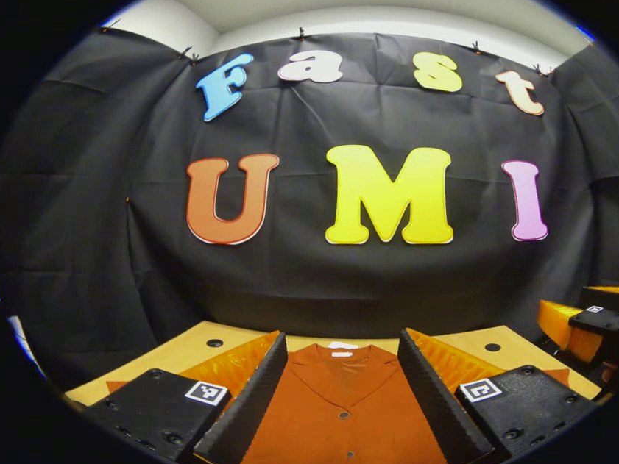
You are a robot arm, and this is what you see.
Operator: closer to camera: the spot at (x=313, y=331) or the spot at (x=366, y=358)?
[a] the spot at (x=313, y=331)
[b] the spot at (x=366, y=358)
Robot: b
Operator: closer to camera: the spot at (x=383, y=223) or the spot at (x=177, y=191)?
[a] the spot at (x=383, y=223)
[b] the spot at (x=177, y=191)
Robot: a
Operator: the depth at the spot at (x=232, y=162)?
[a] 99 cm
[b] 67 cm
[c] 30 cm
[d] 45 cm
Robot: b
Operator: What distance is the spot at (x=345, y=281) from the camera at?
[a] 35 cm
[b] 20 cm
[c] 105 cm
[d] 61 cm
Robot: d
Operator: camera to the spot at (x=525, y=123) distance pls
[a] 125 cm
[b] 77 cm
[c] 204 cm
[d] 48 cm
Robot: d
Operator: Checking: how far is the spot at (x=525, y=123) from the spot at (x=177, y=191)?
[a] 194 cm
[b] 123 cm
Robot: b
